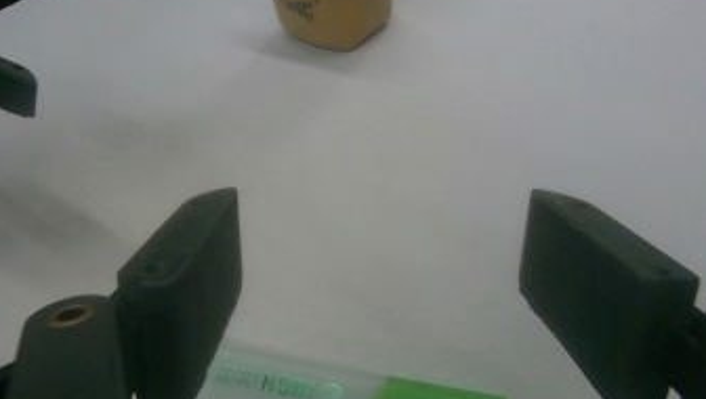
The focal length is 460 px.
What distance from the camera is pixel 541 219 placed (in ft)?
0.309

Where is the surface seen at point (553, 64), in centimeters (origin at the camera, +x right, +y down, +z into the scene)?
(12.3, -8.4, 28.1)

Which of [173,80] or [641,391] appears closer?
[641,391]

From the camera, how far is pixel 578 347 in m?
0.085

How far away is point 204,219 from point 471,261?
14.2 cm

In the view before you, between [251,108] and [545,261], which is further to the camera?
[251,108]

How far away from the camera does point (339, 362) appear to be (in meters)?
0.177

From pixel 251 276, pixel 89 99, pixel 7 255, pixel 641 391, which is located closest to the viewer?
pixel 641 391

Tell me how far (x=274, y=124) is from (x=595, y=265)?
22.5 centimetres

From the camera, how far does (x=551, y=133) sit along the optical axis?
24.3 centimetres

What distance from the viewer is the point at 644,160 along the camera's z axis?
223 millimetres

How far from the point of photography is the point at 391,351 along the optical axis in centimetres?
17.8

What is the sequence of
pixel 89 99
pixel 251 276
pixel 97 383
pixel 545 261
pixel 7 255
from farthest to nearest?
pixel 89 99 → pixel 7 255 → pixel 251 276 → pixel 545 261 → pixel 97 383

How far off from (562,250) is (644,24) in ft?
0.931

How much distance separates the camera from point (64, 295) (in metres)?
0.214

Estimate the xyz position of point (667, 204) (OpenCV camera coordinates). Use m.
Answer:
(0.139, 0.002, 0.205)

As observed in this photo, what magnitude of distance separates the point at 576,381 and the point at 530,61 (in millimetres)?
196

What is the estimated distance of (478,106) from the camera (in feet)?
0.867

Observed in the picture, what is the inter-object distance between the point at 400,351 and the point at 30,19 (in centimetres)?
48.7

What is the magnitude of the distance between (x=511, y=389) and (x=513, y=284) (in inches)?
1.67

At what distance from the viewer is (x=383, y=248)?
20.9 cm

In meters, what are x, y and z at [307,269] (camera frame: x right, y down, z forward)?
(-0.020, 0.032, 0.207)

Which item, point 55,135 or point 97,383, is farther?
point 55,135
